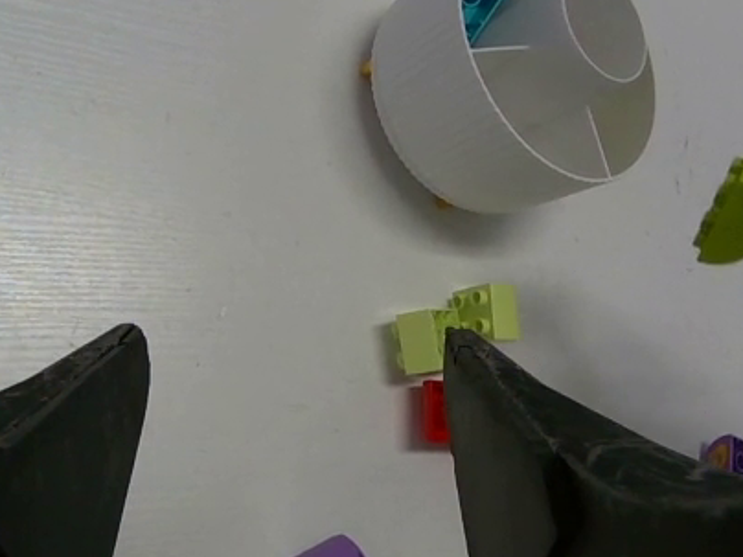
Would the lime green lego at (727,238) be left of centre in a horizontally flipped copy of this image?
yes
If the camera rolled a full turn around its lens axis, which side of the image would the lime green lego at (727,238) be on, right or left?
right
